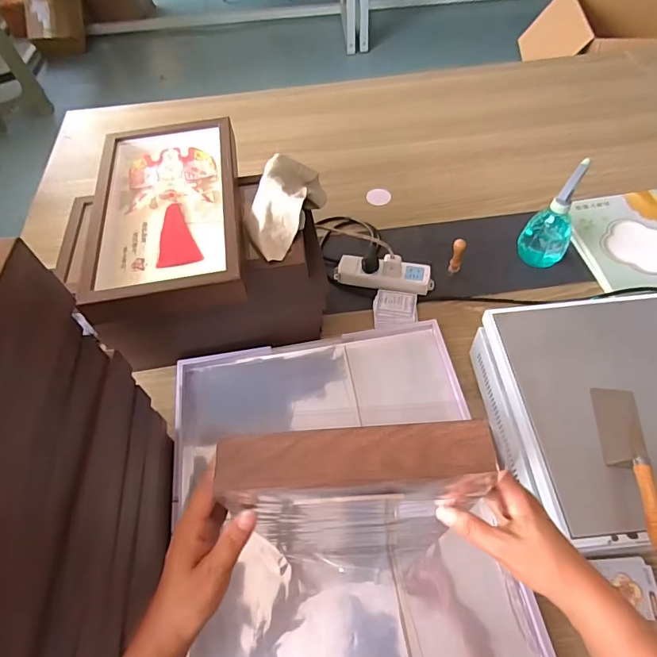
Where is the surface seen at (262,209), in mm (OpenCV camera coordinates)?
(-91, -163, 611)

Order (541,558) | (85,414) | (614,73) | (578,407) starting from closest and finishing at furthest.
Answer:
(541,558)
(85,414)
(578,407)
(614,73)

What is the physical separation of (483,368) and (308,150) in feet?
2.382

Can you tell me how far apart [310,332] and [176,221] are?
0.287 metres

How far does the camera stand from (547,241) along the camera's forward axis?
816 millimetres

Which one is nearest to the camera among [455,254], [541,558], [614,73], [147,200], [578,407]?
[541,558]

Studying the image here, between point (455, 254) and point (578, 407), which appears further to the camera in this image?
point (455, 254)

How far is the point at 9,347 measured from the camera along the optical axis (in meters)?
0.322

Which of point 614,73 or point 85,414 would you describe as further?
point 614,73

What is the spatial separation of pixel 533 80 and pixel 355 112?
0.512 meters

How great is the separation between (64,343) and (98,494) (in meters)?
0.151

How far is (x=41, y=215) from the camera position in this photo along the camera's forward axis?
103.9 centimetres

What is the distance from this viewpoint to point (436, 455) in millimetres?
317

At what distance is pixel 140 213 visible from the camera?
652 mm

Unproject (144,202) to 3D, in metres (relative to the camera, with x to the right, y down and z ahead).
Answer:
(-0.270, -0.184, 0.655)

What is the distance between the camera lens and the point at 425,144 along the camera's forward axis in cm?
111.6

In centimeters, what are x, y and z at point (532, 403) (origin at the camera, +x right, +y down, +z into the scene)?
(26.2, 9.6, 57.5)

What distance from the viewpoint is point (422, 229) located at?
2.999 feet

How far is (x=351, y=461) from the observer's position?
319 millimetres

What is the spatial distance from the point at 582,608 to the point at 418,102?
1252 mm

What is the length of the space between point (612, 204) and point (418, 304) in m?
0.469

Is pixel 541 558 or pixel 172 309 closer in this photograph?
pixel 541 558

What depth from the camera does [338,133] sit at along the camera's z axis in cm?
119.0
